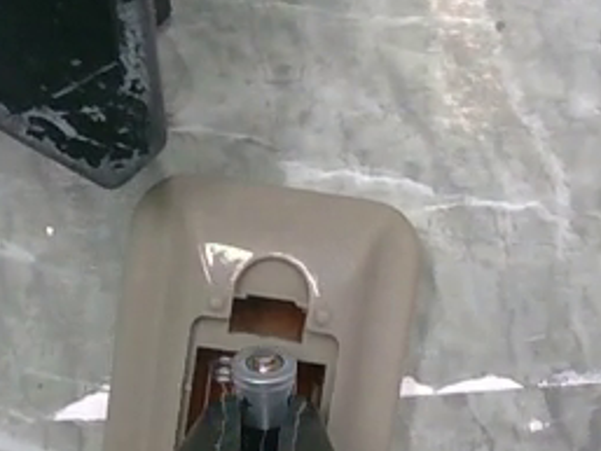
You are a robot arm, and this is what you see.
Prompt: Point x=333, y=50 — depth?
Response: 0.170 meters

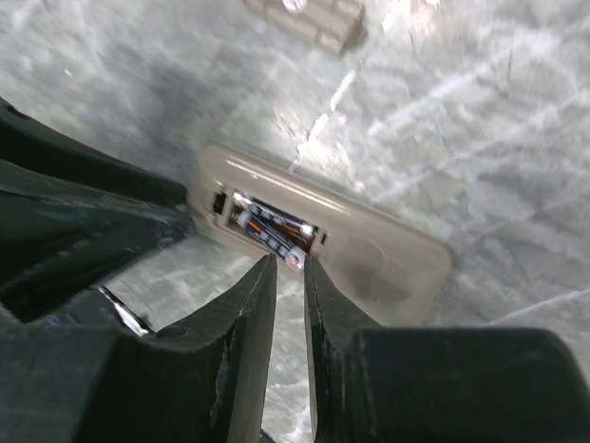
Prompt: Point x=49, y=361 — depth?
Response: 0.033 meters

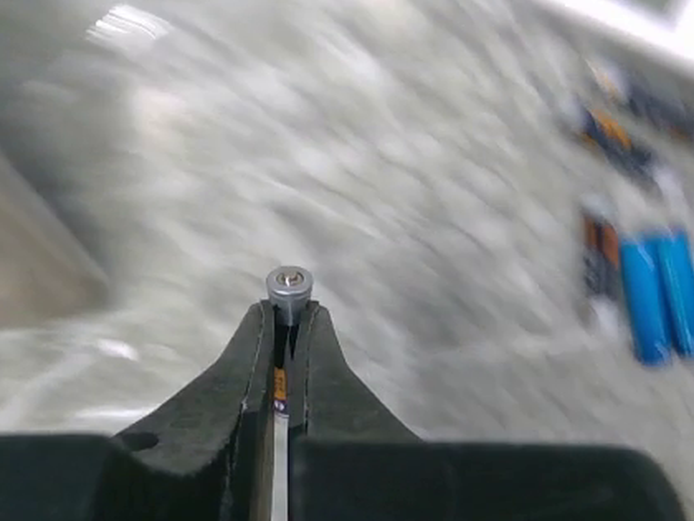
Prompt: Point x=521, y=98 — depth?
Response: 0.206 meters

